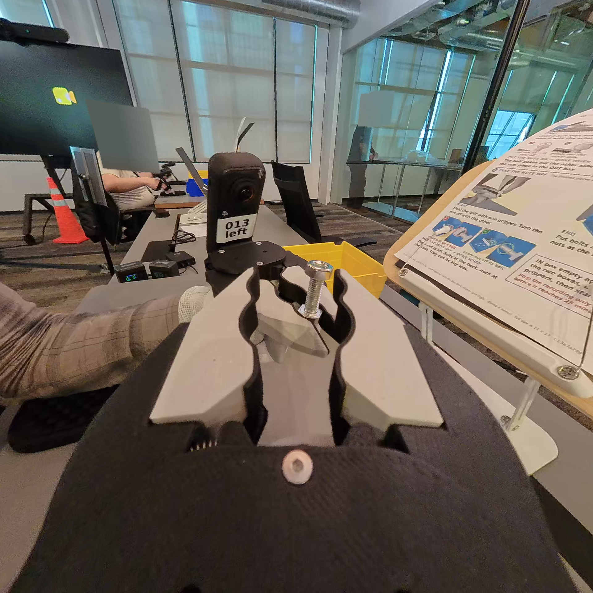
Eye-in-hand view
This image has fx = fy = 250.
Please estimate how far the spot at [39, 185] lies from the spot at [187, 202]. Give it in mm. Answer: 4022 mm
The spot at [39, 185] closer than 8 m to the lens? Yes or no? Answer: yes
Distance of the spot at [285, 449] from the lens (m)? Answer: 0.053 m
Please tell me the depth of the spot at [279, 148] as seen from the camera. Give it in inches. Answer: 191.9 in
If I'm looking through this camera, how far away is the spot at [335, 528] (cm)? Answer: 4.2 cm
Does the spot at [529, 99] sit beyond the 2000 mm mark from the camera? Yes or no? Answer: yes
